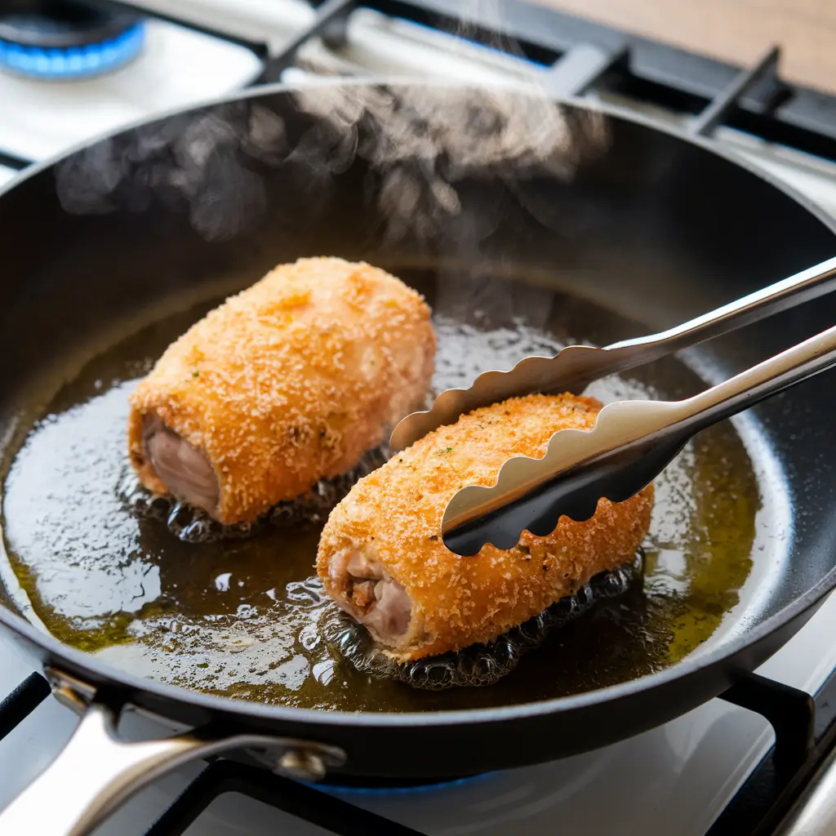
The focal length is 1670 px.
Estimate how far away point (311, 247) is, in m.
0.618
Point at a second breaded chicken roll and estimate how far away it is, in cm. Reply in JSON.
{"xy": [445, 583], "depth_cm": 46.2}
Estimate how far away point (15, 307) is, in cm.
56.6
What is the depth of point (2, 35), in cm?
65.6
